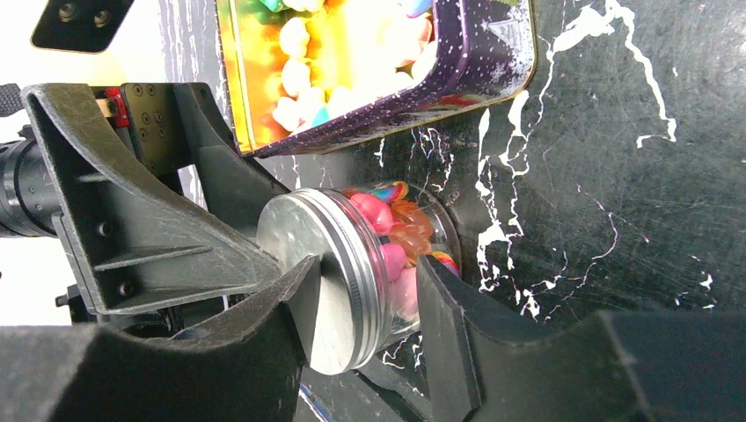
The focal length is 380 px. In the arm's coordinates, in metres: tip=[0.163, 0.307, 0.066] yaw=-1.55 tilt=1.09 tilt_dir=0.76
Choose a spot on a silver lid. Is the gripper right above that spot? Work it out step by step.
Silver lid: at (311, 224)
Where the gripper would land: (368, 263)
Gap right in the image ≈ -0.018 m
Gap up in the image ≈ 0.014 m
Image right, in the arm's axes = (cos(yaw), sin(yaw)) = (cos(-1.55), sin(-1.55)) = (0.021, -1.000)
Image up, in the arm's axes = (-sin(yaw), cos(yaw)) = (1.000, 0.021)
Move = gap right × image right + gap up × image up = -0.018 × (0.021, -1.000) + 0.014 × (1.000, 0.021) = (0.014, 0.018) m
New position = tip + move = (0.163, 0.307) + (0.014, 0.018) = (0.177, 0.325) m
Distance to move = √(0.014² + 0.018²) = 0.023 m
Lined up (within 0.02 m)? 0.023 ≥ 0.02, so no
